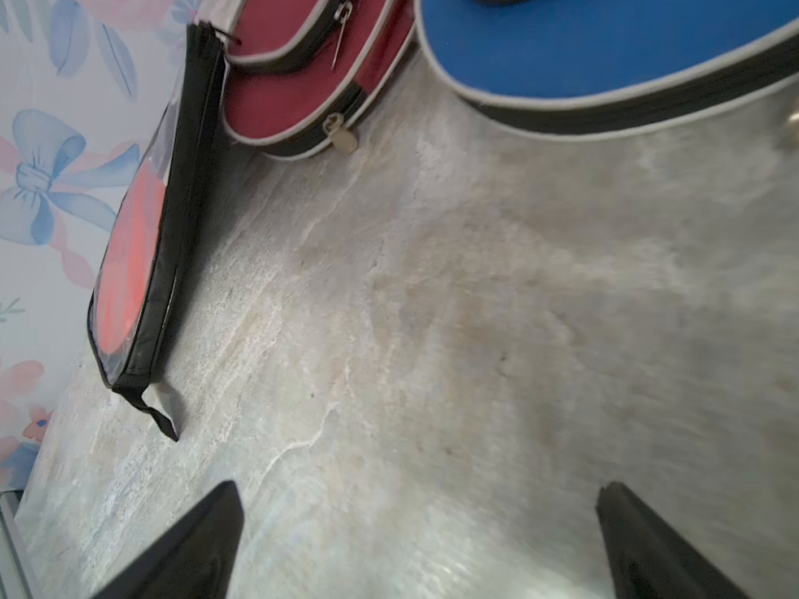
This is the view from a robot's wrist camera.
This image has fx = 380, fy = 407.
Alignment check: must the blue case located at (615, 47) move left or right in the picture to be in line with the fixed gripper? left
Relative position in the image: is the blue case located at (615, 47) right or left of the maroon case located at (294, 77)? right
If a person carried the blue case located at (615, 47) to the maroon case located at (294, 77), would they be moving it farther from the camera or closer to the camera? farther
